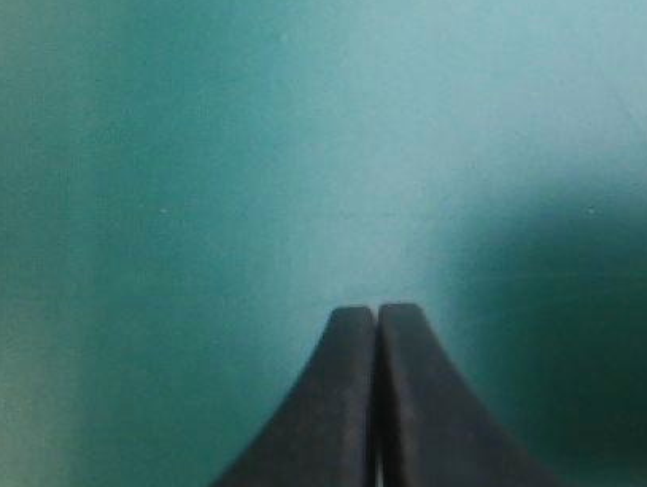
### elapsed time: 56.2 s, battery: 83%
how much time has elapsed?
56.2 s

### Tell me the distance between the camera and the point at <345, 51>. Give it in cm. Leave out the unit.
29.9

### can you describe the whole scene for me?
a plain, smooth surface fills nearly the whole view, with a few faint scratches and specks on it. two dark gripper fingers reach in from the bottom edge, close together, and there's a soft shadow on the right side.

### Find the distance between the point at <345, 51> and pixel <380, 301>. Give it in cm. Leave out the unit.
9.7

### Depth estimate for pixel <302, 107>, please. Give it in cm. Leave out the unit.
29.4

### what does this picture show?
it shows a pair of dark gripper fingers in front of a mostly bare, lightly scratched surface.

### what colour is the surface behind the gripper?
it's teal green.

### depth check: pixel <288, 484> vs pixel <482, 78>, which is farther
pixel <482, 78>

